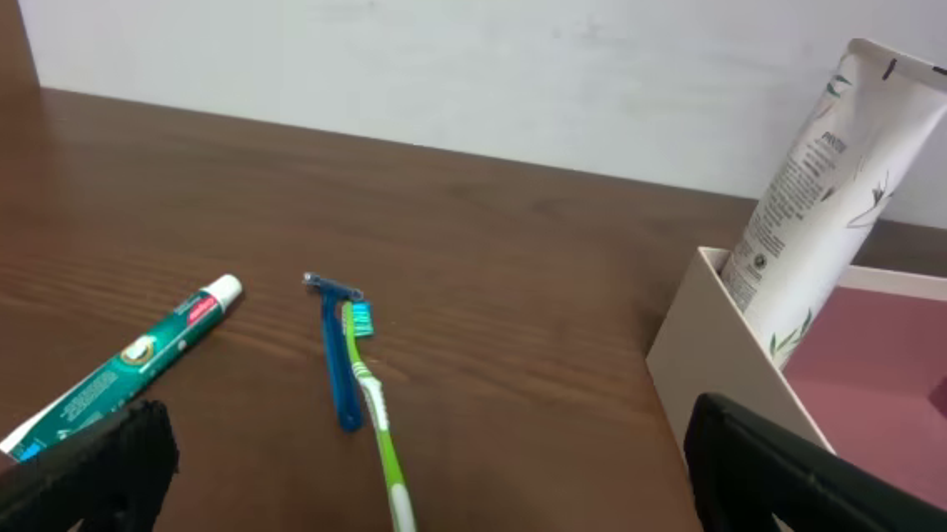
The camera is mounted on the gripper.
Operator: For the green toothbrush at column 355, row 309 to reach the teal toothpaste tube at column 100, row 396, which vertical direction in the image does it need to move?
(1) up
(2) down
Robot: 2
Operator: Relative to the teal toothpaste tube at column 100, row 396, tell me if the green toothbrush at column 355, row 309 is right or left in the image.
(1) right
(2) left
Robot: 1
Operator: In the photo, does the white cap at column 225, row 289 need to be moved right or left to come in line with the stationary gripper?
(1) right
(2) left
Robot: 1
